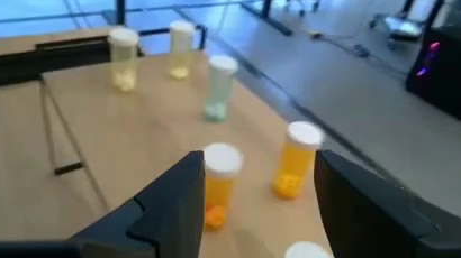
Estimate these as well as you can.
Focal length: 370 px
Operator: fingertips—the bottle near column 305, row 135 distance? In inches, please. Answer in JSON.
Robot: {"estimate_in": 6.3}
